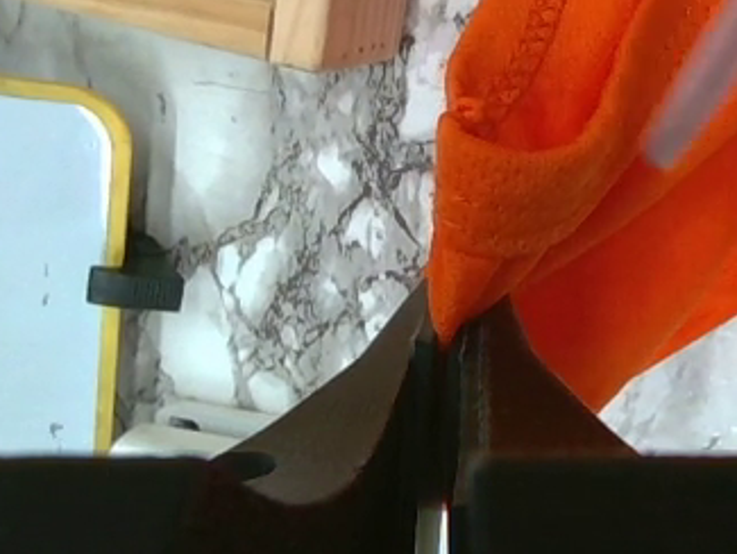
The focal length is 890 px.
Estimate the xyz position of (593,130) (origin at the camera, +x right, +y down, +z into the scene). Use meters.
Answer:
(0.032, -0.021, 0.124)

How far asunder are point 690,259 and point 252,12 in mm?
133

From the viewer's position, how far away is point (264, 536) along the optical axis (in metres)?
0.04

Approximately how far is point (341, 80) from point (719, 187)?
0.14m

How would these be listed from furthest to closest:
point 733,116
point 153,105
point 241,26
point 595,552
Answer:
1. point 153,105
2. point 241,26
3. point 733,116
4. point 595,552

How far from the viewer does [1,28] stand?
0.36 m

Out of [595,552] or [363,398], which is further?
[363,398]

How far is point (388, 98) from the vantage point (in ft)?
0.95

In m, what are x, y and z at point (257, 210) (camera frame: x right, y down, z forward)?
(-0.039, -0.024, 0.327)

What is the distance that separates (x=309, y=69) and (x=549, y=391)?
165 millimetres

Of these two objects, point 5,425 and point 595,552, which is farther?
point 5,425

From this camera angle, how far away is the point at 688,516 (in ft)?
0.10

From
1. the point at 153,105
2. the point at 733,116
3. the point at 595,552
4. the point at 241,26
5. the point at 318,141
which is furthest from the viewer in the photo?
the point at 153,105

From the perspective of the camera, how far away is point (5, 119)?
30.5 centimetres

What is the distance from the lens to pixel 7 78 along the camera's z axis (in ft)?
0.99

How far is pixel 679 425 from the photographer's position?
0.914 ft

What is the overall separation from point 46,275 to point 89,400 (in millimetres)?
52

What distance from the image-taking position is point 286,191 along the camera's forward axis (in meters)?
0.32

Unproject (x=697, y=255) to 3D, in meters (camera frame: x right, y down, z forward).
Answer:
(0.074, -0.005, 0.193)

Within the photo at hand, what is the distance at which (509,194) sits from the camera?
0.384ft

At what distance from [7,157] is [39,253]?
1.38 inches

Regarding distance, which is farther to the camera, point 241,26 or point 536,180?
point 241,26

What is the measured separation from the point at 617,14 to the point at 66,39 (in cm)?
26.2
